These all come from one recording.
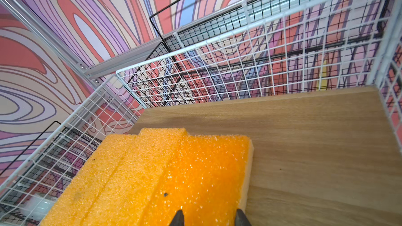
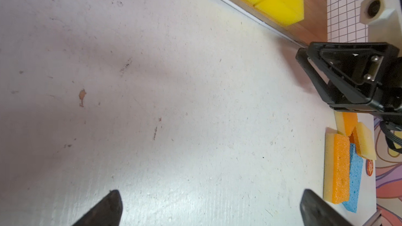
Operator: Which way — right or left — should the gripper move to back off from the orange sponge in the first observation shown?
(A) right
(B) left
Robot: A
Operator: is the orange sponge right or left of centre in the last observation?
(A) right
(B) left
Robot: A
